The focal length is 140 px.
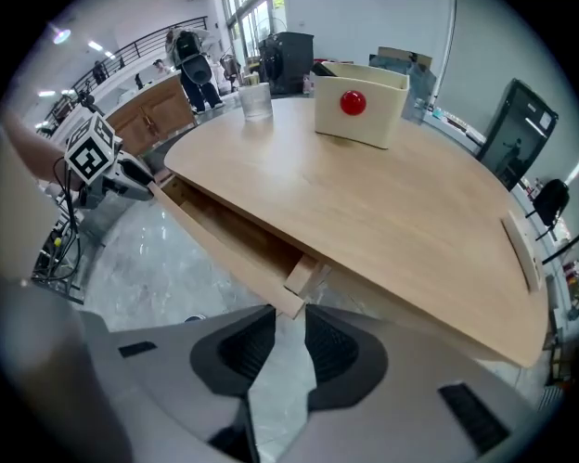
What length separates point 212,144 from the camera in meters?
0.212

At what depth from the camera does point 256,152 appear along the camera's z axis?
17.0 cm

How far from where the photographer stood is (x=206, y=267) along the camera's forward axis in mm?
580

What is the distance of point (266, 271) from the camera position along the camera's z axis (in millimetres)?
176

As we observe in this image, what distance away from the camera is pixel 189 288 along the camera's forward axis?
1.749 feet

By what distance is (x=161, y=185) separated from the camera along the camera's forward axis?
0.238 m

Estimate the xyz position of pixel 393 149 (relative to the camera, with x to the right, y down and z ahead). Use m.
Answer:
(0.150, -0.119, 0.159)

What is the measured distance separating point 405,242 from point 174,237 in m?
0.977

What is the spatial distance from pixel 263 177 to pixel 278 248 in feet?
0.323

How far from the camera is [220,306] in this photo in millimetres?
487

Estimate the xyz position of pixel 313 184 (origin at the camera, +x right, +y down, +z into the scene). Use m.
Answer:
(0.022, -0.044, 0.125)

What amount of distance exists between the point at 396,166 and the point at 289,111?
292 millimetres

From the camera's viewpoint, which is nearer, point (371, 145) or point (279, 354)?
point (371, 145)

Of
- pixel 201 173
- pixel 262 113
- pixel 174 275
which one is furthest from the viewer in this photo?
pixel 174 275

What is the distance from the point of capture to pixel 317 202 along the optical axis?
11.2 centimetres

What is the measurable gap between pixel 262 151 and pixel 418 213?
188mm

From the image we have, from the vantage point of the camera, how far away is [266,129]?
0.219 metres

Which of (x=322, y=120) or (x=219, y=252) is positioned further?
(x=322, y=120)

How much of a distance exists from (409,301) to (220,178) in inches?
7.96

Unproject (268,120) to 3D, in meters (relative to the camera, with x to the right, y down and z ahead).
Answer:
(-0.044, -0.239, 0.254)

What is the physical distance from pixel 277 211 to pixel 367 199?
77mm

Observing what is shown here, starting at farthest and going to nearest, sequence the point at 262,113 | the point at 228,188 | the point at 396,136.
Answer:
1. the point at 262,113
2. the point at 396,136
3. the point at 228,188

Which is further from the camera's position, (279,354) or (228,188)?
(279,354)
